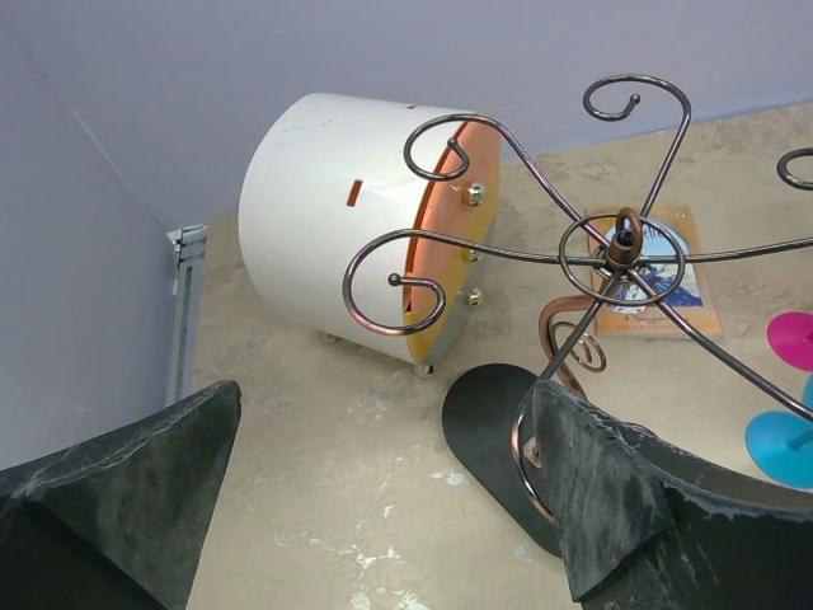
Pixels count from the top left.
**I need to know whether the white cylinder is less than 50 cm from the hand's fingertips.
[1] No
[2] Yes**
[2] Yes

